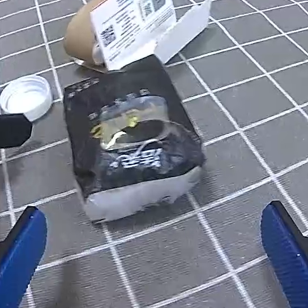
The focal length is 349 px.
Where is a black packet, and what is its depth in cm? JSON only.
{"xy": [132, 140], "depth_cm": 14.0}
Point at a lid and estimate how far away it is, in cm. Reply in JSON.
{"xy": [26, 97], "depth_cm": 19.9}
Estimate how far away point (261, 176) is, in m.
0.159
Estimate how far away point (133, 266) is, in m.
0.132
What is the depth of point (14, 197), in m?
0.157
